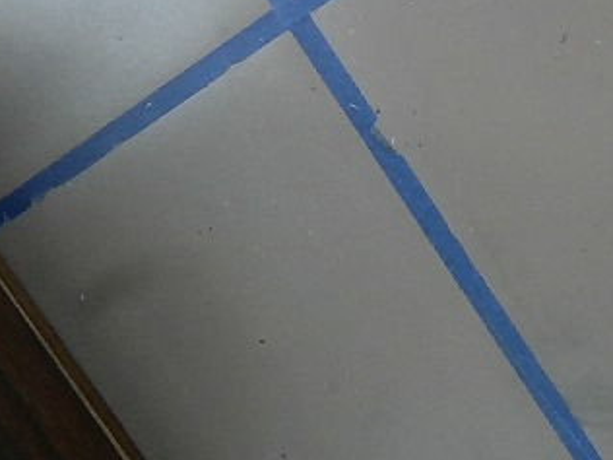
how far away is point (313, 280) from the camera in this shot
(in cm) Maybe 37.0 cm.
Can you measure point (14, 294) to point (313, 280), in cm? I'd say 12.2 cm.
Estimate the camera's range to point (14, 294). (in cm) Approximately 37.5 cm.
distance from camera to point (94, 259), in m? Roughly 0.381 m.
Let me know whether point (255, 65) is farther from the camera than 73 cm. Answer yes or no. No
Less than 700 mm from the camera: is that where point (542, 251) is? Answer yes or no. Yes
